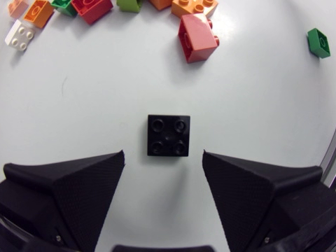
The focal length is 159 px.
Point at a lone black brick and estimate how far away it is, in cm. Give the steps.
Pixel: (168, 135)
Endpoints: (147, 135), (189, 136)
Apparent size = √((189 - 147)² + (136 - 135)²) = 42 px
Physical size ≈ 3.1 cm
Distance from the camera = focal length · physical size / apparent size = 159 · 3.1 / 42 = 11.7 cm
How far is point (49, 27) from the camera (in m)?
0.134
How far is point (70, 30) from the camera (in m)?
0.134
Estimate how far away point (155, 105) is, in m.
0.135
